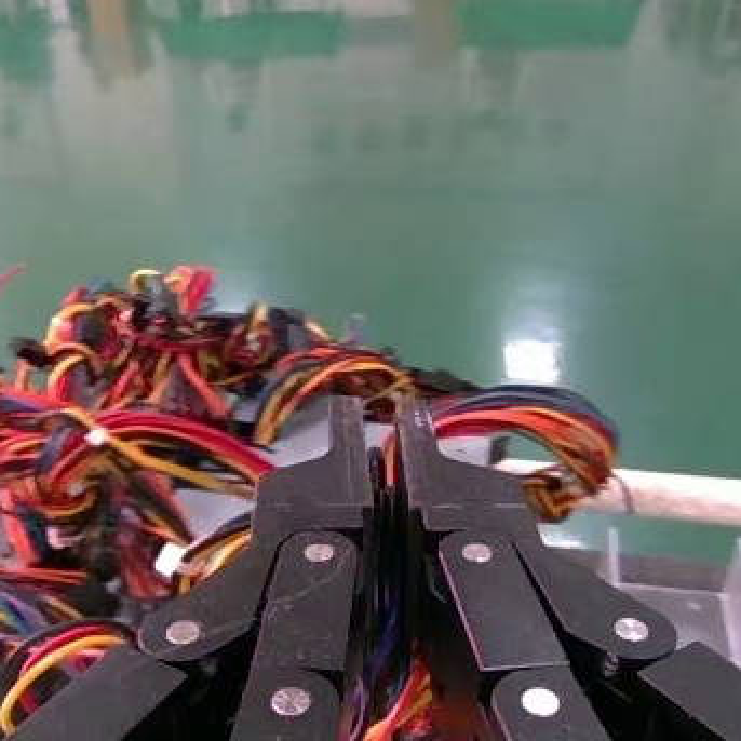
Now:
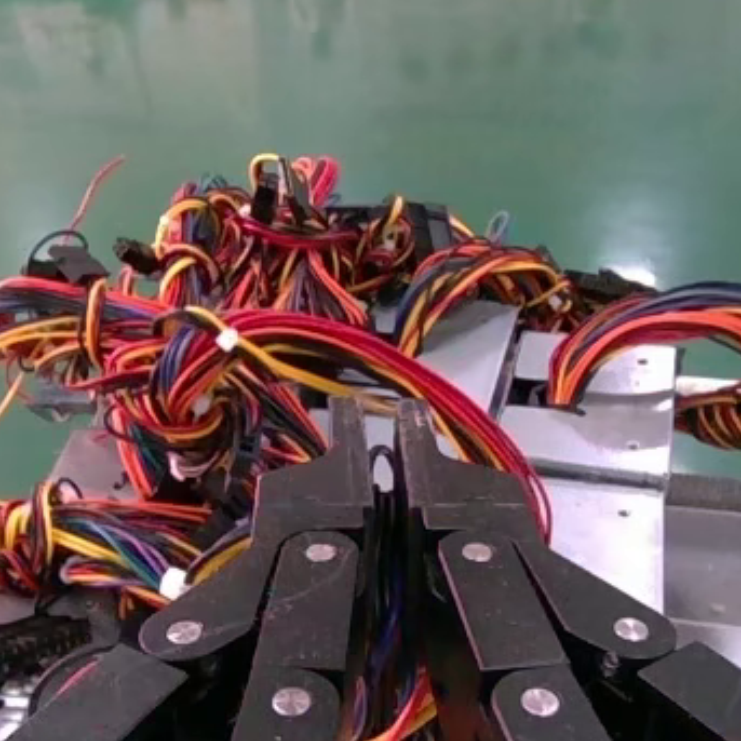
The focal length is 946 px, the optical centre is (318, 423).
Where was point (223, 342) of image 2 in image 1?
[93, 439]
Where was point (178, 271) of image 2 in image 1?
[67, 366]
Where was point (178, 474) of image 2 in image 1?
[56, 544]
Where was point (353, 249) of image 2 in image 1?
[219, 351]
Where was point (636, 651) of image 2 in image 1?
on the gripper
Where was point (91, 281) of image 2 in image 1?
out of view
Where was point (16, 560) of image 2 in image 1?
out of view
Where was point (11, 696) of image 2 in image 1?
out of view
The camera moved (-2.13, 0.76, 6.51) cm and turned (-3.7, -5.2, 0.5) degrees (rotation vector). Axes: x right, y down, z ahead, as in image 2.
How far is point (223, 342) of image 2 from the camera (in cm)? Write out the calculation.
In image 1: (93, 439)
Lens distortion: small
Without the rotation = (93, 439) rotated by (3.7, 5.2, -0.5) degrees = (182, 380)
Disparity in x = 182 − 223 = -41 px
Pixels from centre = 182 − 318 = -136 px
Depth = (focal length × move right − pixels from centre × move ahead) / disparity = (946 × (-2.13) − (-136) × 6.51) / (-41) = (-2014.98 − (-885.36)) / (-41) = -1129.62 / (-41) = 27.6 cm
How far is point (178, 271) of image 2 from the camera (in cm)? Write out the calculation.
In image 1: (67, 366)
Lens distortion: small
Without the rotation = (67, 366) rotated by (3.7, 5.2, -0.5) degrees = (155, 308)
Disparity in y = 308 − 271 = 37 px
Pixels from centre = 308 − 423 = -115 px
Depth = (focal length × move down − pixels from centre × move ahead) / disparity = (946 × 0.76 − (-115) × 6.51) / 37 = (718.96 − (-748.65)) / 37 = 1467.61 / 37 = 39.7 cm
